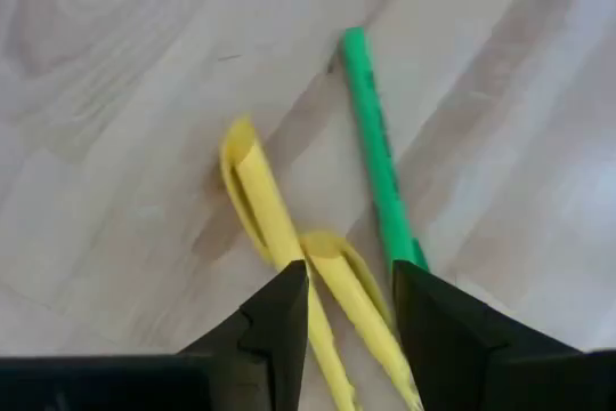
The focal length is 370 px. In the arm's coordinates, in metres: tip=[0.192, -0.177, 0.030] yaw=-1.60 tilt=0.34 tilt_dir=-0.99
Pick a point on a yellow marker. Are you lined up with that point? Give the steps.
Yellow marker: pixel (340, 266)
Spot straight below the gripper: (309, 242)
Error right in the image ≈ 0.011 m
Error up in the image ≈ -0.009 m
Image right, in the arm's axes = (cos(yaw), sin(yaw)) = (cos(-1.60), sin(-1.60)) = (-0.029, -1.000)
Image up, in the arm's axes = (-sin(yaw), cos(yaw)) = (1.000, -0.029)
Move = error right × image right + error up × image up = 0.011 × (-0.029, -1.000) + (-0.009) × (1.000, -0.029) = (-0.009, -0.011) m
New position = tip + move = (0.192, -0.177) + (-0.009, -0.011) = (0.183, -0.188) m
Distance to move = √((-0.009)² + (-0.011)²) = 0.014 m
Lined up (within 0.02 m)? 0.014 < 0.02, so yes
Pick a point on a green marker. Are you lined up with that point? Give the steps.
Green marker: pixel (402, 246)
Spot straight below the gripper: (309, 242)
Error right in the image ≈ 0.039 m
Error up in the image ≈ -0.003 m
Image right, in the arm's axes = (cos(yaw), sin(yaw)) = (cos(-1.60), sin(-1.60)) = (-0.029, -1.000)
Image up, in the arm's axes = (-sin(yaw), cos(yaw)) = (1.000, -0.029)
Move = error right × image right + error up × image up = 0.039 × (-0.029, -1.000) + (-0.003) × (1.000, -0.029) = (-0.004, -0.039) m
New position = tip + move = (0.192, -0.177) + (-0.004, -0.039) = (0.188, -0.216) m
Distance to move = √((-0.004)² + (-0.039)²) = 0.039 m
Lined up (within 0.02 m)? 0.039 ≥ 0.02, so no
